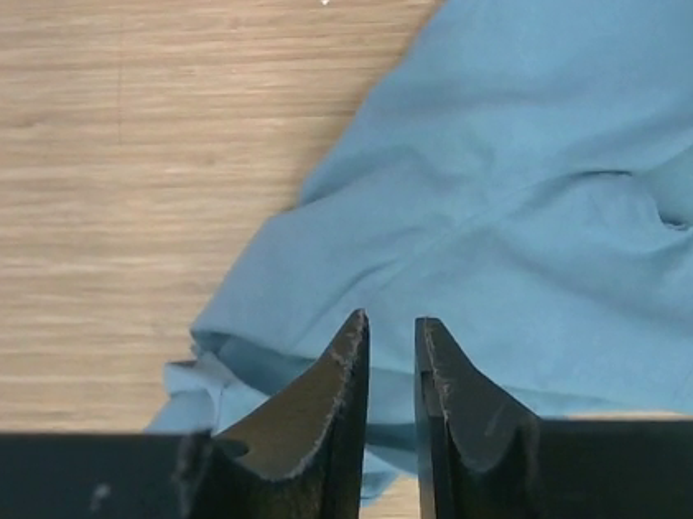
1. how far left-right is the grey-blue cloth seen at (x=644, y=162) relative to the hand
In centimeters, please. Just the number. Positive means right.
+12.2
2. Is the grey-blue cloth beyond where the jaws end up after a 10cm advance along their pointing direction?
yep
